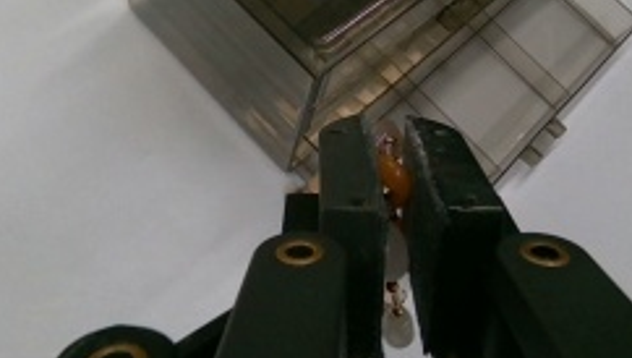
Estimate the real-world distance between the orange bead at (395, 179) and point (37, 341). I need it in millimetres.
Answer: Straight line: 220 mm.
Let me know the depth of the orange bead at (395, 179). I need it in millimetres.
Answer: Maybe 97 mm.
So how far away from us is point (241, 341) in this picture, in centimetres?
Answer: Roughly 6.0 cm.
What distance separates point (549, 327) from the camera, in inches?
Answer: I'd estimate 2.4 in.
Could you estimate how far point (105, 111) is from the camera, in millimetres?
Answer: Looks like 295 mm.
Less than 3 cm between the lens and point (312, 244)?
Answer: No
